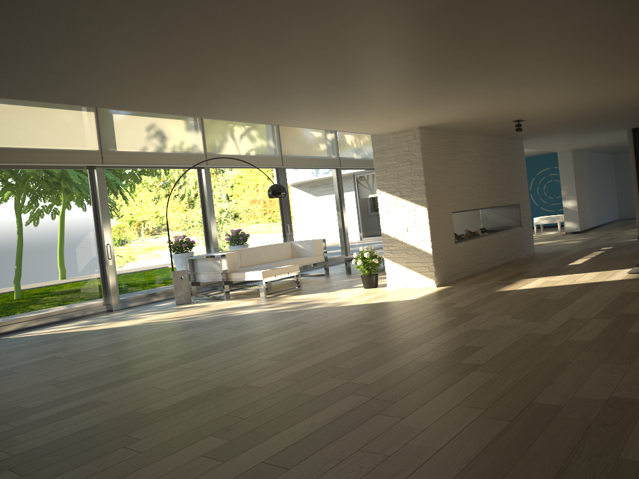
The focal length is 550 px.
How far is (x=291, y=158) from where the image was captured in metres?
10.9

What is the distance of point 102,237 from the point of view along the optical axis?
7.87 metres

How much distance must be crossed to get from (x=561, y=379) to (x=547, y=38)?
6.96ft

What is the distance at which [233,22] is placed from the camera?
8.74 feet

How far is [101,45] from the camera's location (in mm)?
2775

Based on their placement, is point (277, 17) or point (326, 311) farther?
point (326, 311)

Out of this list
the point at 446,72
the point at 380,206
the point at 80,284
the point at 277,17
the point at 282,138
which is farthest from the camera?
the point at 282,138

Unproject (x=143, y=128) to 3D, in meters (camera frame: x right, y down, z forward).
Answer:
(-2.65, -1.56, 8.35)

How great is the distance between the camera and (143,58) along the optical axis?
305 centimetres

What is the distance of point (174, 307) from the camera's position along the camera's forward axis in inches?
298

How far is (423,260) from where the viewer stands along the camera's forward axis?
6768 millimetres

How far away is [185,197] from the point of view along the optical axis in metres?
9.04

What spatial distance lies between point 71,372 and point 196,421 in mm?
1977

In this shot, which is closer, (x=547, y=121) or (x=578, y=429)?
(x=578, y=429)

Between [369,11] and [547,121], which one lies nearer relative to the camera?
[369,11]

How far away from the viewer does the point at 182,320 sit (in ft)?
20.9

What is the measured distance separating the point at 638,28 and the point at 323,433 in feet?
10.4

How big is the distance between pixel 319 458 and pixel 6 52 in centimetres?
242

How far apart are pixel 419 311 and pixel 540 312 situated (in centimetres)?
110

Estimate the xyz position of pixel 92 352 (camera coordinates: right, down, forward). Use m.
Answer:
(-2.07, 1.09, 5.04)

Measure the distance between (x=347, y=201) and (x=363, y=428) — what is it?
1017 cm

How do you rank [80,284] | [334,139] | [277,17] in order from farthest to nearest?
1. [334,139]
2. [80,284]
3. [277,17]

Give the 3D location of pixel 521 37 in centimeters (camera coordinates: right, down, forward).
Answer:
(126, -122, 344)
